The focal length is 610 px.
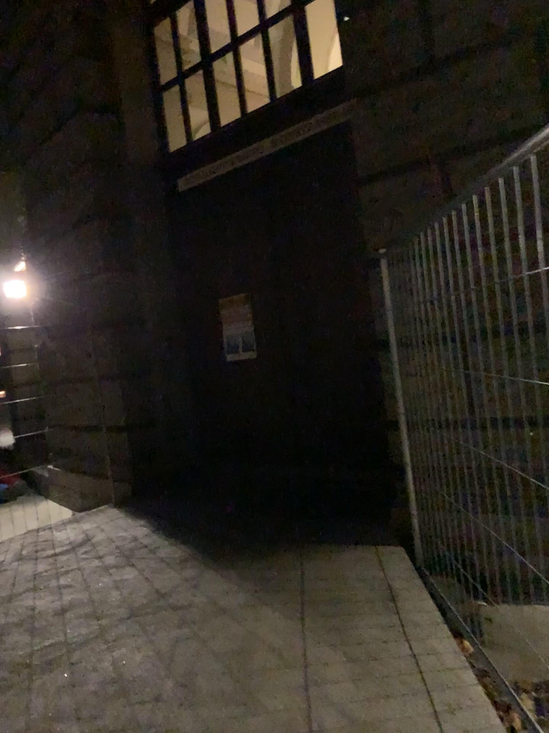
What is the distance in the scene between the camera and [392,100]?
361 cm

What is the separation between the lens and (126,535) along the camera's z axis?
4.38m

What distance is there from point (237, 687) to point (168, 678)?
0.31m

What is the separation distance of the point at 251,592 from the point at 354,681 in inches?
37.6

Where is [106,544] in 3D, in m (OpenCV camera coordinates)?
(-1.17, 1.29, 4.25)

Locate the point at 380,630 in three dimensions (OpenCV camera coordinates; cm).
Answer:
(46, 117, 264)

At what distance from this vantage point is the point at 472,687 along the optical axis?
219cm

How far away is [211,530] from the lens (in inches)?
168

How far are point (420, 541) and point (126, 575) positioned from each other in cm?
173

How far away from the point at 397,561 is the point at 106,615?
1560 mm

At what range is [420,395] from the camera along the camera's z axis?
3.03m

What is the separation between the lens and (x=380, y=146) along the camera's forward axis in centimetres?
369

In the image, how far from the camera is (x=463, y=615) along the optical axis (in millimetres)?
2641

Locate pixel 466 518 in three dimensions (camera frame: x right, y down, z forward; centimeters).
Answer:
(79, 65, 250)

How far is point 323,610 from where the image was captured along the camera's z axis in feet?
9.46

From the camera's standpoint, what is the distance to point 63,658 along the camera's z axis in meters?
2.77
